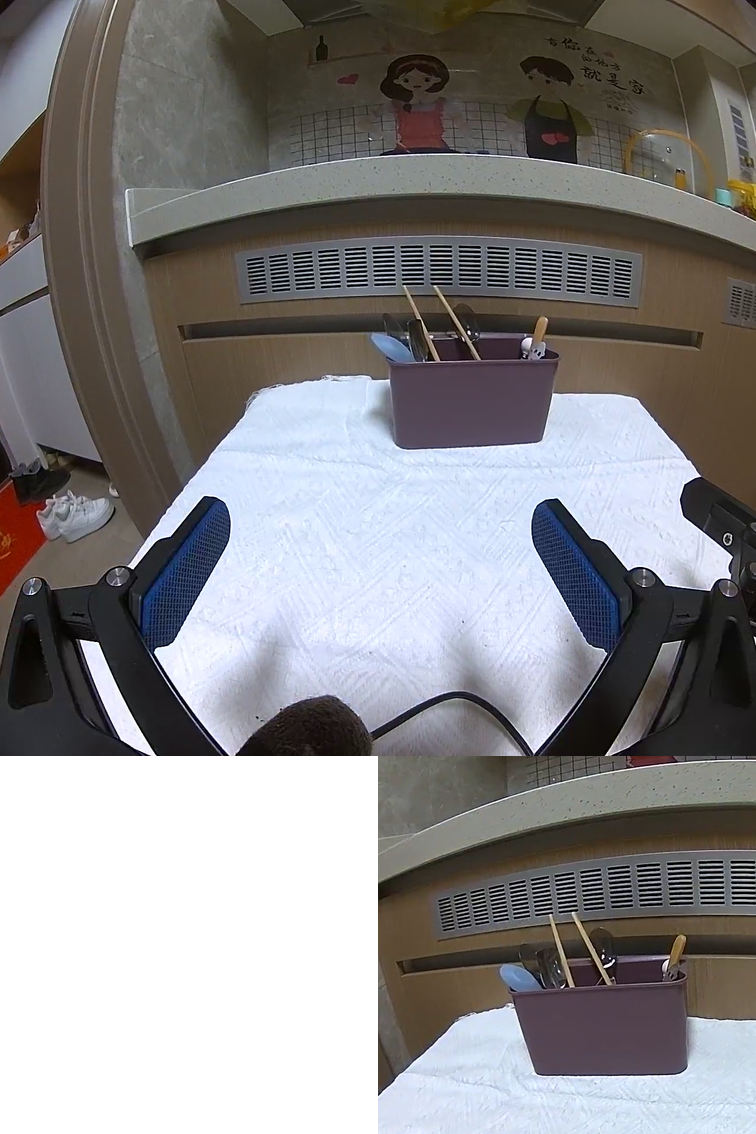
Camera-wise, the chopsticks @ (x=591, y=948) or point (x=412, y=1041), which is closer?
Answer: The chopsticks @ (x=591, y=948).
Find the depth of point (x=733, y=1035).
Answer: ~0.395 meters.
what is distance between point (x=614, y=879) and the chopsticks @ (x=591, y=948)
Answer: ~0.099 meters.
